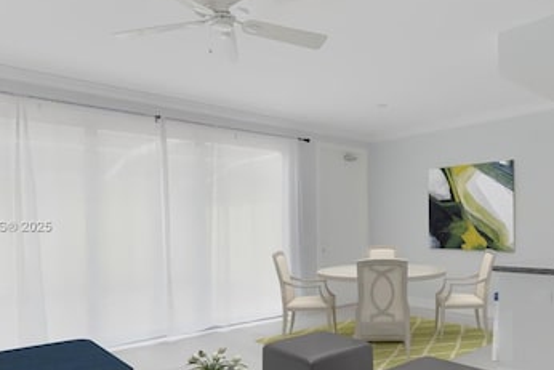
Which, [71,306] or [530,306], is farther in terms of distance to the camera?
[71,306]

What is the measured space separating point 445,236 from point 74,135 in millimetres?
4437

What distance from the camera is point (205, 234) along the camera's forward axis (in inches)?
208

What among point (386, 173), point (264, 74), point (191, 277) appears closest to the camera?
point (264, 74)

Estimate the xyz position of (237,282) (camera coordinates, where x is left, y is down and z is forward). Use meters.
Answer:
(0.44, 1.20, 5.52)

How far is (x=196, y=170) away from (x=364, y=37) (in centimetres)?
267

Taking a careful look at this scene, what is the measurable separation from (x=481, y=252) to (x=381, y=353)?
2.26 meters

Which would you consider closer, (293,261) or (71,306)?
(71,306)

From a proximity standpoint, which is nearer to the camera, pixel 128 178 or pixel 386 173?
pixel 128 178

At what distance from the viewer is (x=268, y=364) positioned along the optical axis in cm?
308

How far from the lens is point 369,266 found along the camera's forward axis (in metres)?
4.02

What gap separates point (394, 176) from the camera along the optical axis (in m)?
6.63

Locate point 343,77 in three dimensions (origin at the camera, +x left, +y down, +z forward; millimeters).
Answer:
(-654, -998, 4284)

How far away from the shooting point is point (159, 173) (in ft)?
16.8

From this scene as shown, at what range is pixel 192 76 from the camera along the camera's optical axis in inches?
176

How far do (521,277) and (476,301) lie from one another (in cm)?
161

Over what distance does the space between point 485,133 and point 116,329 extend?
4773 mm

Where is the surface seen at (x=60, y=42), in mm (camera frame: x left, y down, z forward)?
(1562, -1035, 3818)

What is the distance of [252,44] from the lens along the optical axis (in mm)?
3643

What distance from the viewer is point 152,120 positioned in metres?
5.13

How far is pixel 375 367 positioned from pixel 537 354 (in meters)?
1.30

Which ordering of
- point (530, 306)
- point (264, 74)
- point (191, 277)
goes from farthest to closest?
point (191, 277)
point (264, 74)
point (530, 306)

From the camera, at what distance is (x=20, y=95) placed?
14.8 ft
